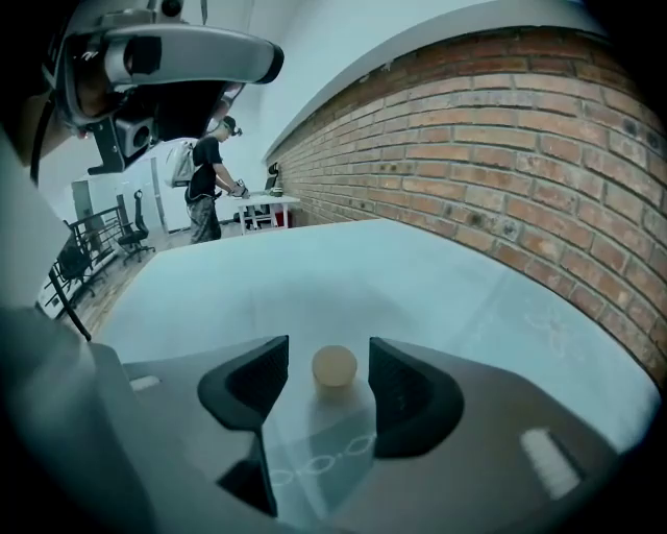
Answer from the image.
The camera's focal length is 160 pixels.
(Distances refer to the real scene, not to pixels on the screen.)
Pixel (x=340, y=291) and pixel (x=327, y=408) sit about 14 cm from each other.
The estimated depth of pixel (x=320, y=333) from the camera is 15 cm.
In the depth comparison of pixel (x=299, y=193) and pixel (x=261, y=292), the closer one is pixel (x=261, y=292).
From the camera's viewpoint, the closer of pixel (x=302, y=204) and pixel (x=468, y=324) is pixel (x=468, y=324).
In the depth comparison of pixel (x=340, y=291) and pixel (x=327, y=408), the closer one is pixel (x=327, y=408).
